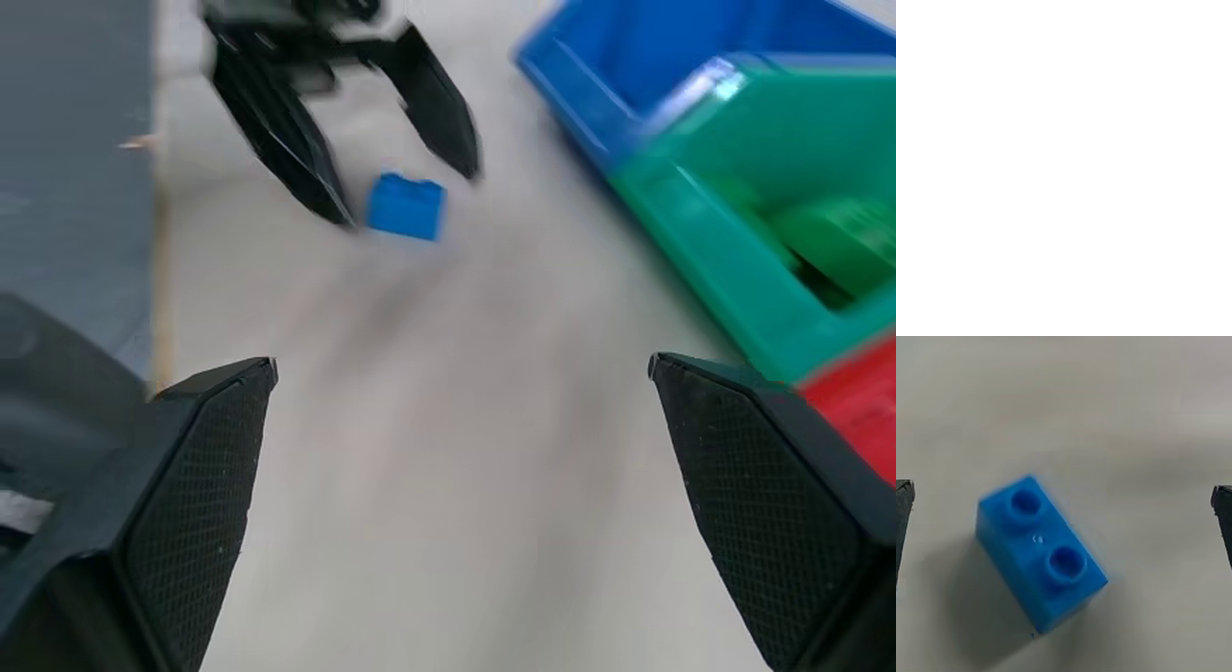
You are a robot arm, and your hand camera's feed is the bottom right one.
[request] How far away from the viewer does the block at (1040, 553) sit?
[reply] 11.1cm
